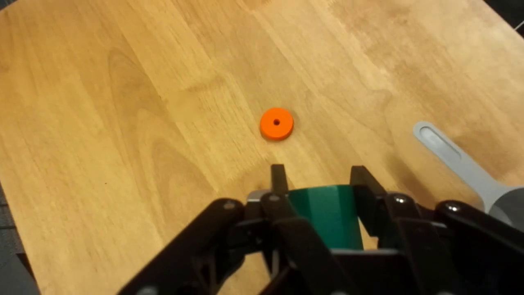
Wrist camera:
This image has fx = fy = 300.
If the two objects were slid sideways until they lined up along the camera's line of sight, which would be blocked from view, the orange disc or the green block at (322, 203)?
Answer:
The orange disc
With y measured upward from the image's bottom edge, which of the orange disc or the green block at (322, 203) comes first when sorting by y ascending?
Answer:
The green block
